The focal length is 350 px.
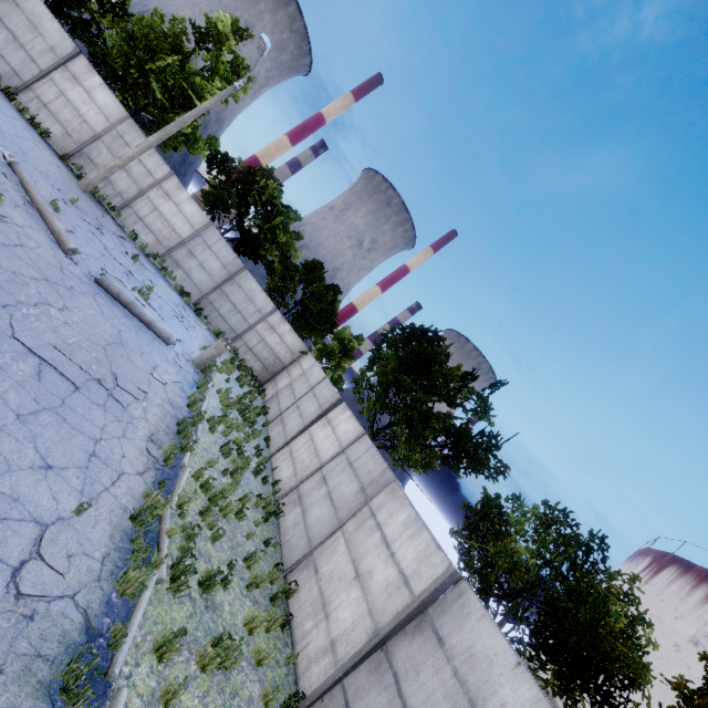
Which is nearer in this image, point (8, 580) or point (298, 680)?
point (8, 580)

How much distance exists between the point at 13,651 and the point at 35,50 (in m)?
23.1

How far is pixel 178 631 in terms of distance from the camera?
483cm

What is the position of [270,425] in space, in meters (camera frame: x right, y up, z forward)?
(-3.97, -3.39, 16.83)

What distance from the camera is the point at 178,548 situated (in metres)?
6.28

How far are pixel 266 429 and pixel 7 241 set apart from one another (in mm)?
11150

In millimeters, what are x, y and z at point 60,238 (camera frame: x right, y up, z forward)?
(-8433, 3319, 10164)

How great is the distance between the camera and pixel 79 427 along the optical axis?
6.16m

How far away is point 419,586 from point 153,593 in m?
4.50

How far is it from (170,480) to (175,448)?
2.25 feet

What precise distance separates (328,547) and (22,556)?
6.19m

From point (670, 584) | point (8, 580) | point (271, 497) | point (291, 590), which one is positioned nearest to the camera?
point (8, 580)

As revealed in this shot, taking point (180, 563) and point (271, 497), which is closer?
point (180, 563)

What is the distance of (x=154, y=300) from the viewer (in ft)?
47.5

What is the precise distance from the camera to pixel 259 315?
69.9 ft

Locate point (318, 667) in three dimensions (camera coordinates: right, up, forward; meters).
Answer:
(-0.68, -5.90, 6.66)

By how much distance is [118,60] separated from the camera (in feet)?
56.2

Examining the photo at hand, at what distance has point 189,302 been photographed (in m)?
19.6

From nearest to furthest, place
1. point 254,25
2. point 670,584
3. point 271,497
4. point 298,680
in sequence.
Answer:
1. point 298,680
2. point 271,497
3. point 670,584
4. point 254,25

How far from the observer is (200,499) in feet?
26.2

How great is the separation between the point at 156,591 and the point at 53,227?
10.5 meters

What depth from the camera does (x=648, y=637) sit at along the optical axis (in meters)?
11.0
